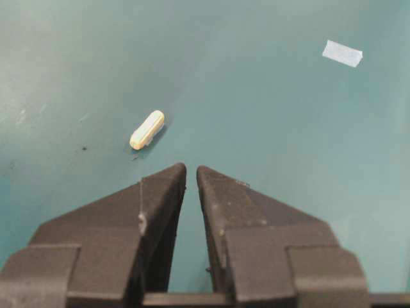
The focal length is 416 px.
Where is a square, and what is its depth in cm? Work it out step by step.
Location: (343, 52)
Edge pixels: (324, 47), (360, 60)
Apparent size = sqrt((360 - 324)^2 + (60 - 47)^2) = 38 px
True size: about 2.7 cm
Depth = focal length * true size / apparent size = 416 * 2.7 / 38 = 29.6 cm
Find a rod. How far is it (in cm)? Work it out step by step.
Location: (148, 130)
Edge pixels: (131, 148), (163, 113)
Apparent size = sqrt((163 - 131)^2 + (148 - 113)^2) = 47 px
True size: about 2.7 cm
Depth = focal length * true size / apparent size = 416 * 2.7 / 47 = 23.9 cm
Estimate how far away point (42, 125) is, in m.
0.219
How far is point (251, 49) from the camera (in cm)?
27.9
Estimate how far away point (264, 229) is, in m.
0.088
